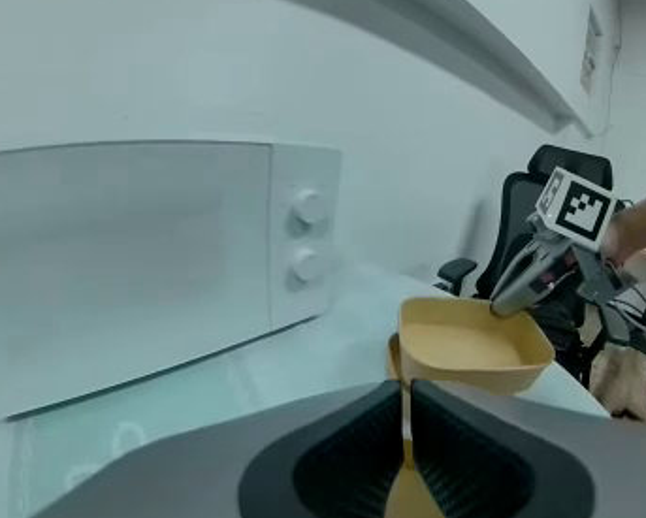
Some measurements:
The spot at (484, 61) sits 849 millimetres from the camera.
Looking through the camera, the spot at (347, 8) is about 579 millimetres away.
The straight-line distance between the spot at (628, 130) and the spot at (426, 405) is 2810 millimetres.
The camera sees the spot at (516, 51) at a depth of 723 millimetres.
